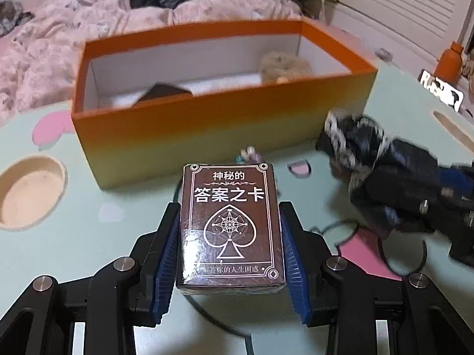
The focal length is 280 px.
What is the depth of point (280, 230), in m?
0.105
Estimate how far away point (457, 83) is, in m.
0.643
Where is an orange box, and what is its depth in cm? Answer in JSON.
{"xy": [129, 142], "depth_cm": 17.0}
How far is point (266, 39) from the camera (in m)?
0.300
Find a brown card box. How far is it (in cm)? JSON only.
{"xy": [230, 251], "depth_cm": 9.7}
